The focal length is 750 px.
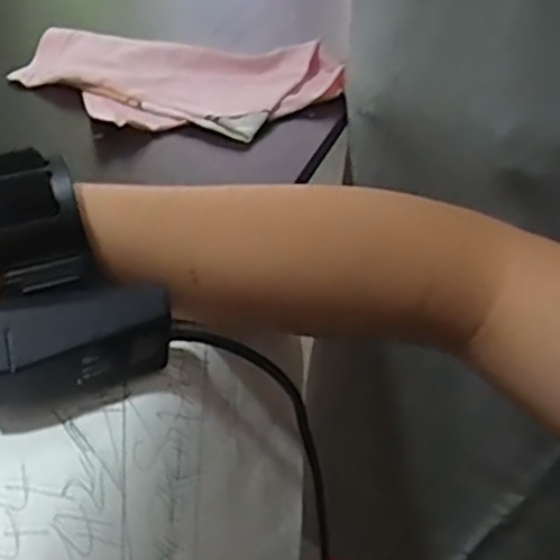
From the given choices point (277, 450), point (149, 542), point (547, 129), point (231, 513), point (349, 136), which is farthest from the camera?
point (349, 136)

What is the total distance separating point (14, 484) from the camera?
0.248 meters

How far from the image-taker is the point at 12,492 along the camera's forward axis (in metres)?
0.246

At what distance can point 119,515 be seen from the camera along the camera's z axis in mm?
255

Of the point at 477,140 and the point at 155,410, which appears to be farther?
the point at 477,140

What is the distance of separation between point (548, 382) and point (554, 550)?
16.20 inches

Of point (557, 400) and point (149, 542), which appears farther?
point (557, 400)

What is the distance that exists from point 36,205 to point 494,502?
1.702 ft

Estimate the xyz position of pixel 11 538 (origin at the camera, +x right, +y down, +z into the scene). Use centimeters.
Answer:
(-8.3, 8.0, 23.3)

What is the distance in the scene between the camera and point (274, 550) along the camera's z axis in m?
0.338

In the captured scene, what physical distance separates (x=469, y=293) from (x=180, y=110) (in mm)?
229

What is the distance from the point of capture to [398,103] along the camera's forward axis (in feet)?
1.506

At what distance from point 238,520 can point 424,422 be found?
0.340 m

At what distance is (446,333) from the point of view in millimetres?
334

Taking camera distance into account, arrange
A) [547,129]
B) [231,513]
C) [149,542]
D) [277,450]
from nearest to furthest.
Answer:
[149,542]
[231,513]
[277,450]
[547,129]

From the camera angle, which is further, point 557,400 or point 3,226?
point 557,400

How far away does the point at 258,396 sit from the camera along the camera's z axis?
1.139 feet

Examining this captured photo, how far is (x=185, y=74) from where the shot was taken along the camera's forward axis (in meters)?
0.497

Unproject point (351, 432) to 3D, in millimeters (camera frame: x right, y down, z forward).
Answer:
(65, 138, 670)

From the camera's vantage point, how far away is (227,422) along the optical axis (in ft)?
1.048

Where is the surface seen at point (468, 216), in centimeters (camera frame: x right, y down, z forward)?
(9.0, -3.1, 35.4)

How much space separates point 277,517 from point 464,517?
390 mm

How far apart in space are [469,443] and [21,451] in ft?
1.452
